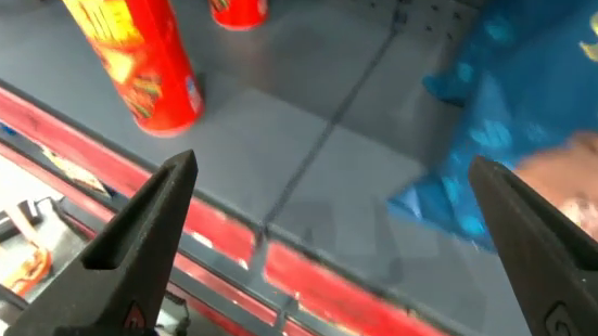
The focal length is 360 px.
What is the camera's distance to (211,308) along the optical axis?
3.324 feet

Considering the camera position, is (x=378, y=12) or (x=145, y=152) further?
(x=378, y=12)

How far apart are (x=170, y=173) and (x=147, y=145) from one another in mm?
249

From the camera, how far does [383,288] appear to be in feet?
0.870

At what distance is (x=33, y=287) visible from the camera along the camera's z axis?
1.121 meters

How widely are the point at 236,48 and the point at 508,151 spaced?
29.6 centimetres

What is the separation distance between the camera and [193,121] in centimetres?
34.6

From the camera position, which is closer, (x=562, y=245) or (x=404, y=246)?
(x=562, y=245)

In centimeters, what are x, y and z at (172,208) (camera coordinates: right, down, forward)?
(-3.5, 1.1, 10.1)

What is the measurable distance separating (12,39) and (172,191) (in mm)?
445

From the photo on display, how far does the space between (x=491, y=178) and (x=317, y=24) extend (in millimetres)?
362

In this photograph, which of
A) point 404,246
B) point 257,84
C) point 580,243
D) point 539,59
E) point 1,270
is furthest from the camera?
point 1,270

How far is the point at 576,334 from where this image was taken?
0.070 meters

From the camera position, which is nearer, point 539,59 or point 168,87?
point 539,59

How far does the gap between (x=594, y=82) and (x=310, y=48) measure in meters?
0.269

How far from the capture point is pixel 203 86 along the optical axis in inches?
14.67

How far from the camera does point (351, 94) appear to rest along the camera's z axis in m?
0.367

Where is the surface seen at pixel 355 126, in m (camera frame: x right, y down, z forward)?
(0.055, -0.040, 0.346)

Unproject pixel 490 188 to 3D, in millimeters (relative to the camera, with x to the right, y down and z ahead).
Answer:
(57, 6, 105)

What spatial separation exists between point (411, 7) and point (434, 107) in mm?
127

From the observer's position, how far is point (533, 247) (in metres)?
0.084

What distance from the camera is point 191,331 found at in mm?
1021

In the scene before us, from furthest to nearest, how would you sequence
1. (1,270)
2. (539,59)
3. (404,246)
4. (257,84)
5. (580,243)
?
(1,270)
(257,84)
(404,246)
(539,59)
(580,243)
